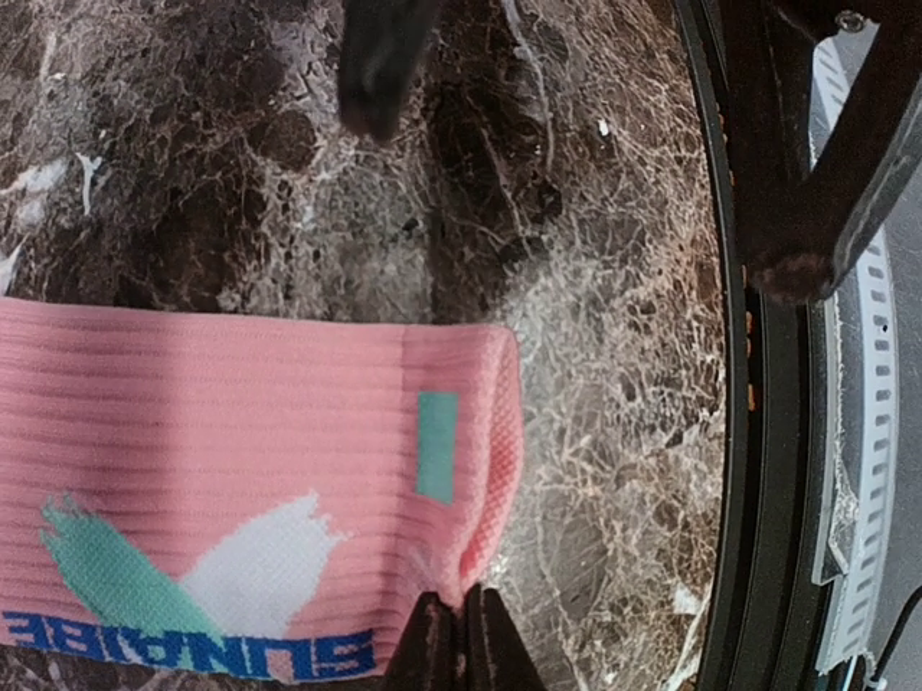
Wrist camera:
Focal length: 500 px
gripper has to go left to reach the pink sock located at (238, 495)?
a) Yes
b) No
a)
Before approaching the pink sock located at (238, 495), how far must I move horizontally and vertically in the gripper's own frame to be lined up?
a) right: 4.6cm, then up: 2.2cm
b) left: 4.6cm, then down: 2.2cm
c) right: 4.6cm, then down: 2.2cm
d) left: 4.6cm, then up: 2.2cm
d)
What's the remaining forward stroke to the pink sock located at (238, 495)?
0.9cm
